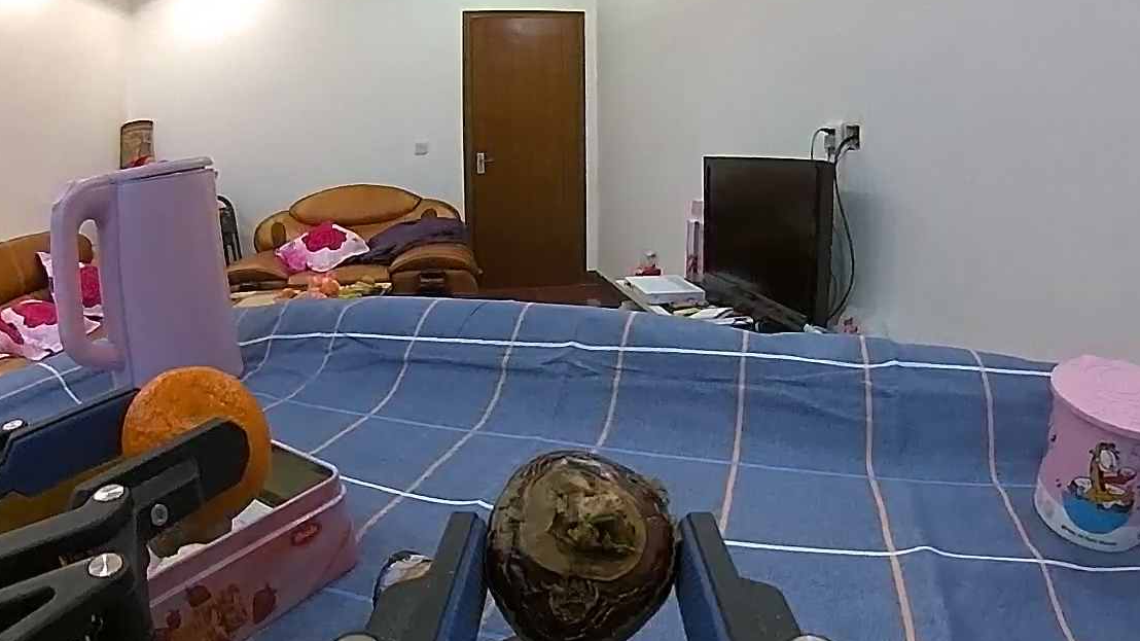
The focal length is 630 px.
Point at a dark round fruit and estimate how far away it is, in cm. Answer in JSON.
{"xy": [582, 550], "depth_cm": 10.8}
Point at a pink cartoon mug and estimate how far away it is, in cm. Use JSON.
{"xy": [1085, 482], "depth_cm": 25.5}
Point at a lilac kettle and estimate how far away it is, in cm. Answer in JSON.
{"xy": [154, 216], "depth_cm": 44.3}
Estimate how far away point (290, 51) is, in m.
3.70
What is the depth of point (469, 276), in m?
3.40
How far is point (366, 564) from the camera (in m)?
0.28
